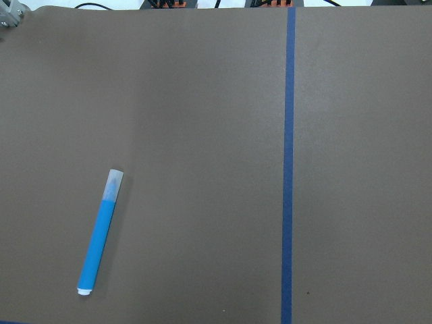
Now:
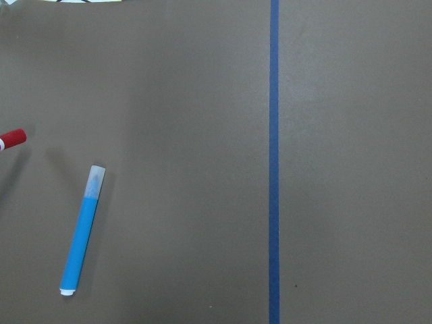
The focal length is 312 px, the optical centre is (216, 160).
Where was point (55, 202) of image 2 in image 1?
[73, 204]
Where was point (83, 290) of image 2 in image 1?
[99, 291]
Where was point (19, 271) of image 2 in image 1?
[38, 270]
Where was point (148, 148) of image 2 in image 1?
[165, 154]
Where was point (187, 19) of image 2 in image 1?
[206, 28]
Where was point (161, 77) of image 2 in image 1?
[179, 85]
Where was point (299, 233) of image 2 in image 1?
[312, 241]
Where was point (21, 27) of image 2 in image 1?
[43, 32]
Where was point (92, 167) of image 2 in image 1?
[111, 170]
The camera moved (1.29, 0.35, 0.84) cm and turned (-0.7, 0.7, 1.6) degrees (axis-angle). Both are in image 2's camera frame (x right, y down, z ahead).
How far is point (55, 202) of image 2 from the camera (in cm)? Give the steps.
In image 1: (73, 204)
Lens distortion: small
Without the rotation = (73, 204) rotated by (0.7, -0.7, -1.6) degrees = (70, 204)
Disparity in x = 70 − 55 = 15 px
Pixels from centre = 70 − 216 = -146 px
Depth = (focal length × move right − pixels from centre × move ahead) / disparity = (312 × 1.29 − (-146) × 0.84) / 15 = (402.48 − (-122.64)) / 15 = 525.12 / 15 = 35.0 cm
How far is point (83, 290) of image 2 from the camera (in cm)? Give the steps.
In image 1: (99, 291)
Lens distortion: small
Without the rotation = (99, 291) rotated by (0.7, -0.7, -1.6) degrees = (99, 290)
Disparity in x = 99 − 83 = 16 px
Pixels from centre = 99 − 216 = -117 px
Depth = (focal length × move right − pixels from centre × move ahead) / disparity = (312 × 1.29 − (-117) × 0.84) / 16 = (402.48 − (-98.28)) / 16 = 500.76 / 16 = 31.3 cm
